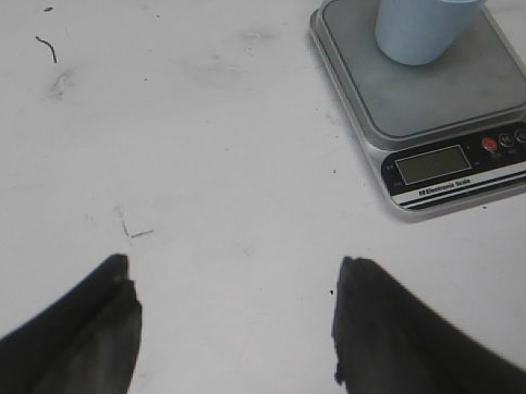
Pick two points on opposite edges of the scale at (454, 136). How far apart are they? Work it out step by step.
Real span ≈ 14.5 cm
Edges: (354, 128), (515, 54)
Span in the image = √((515 − 354)² + (128 − 54)²) = 177 px
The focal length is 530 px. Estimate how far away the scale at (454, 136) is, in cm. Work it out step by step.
Distance from the camera = focal length × real span ÷ span in the image = 530 × 14.5 ÷ 177 = 43.4 cm
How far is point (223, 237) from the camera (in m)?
0.392
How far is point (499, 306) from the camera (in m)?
0.378
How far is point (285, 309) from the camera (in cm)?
37.1
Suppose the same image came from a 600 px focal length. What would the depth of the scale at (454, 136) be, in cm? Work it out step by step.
Distance from the camera = focal length × real span ÷ span in the image = 600 × 14.5 ÷ 177 = 49.2 cm
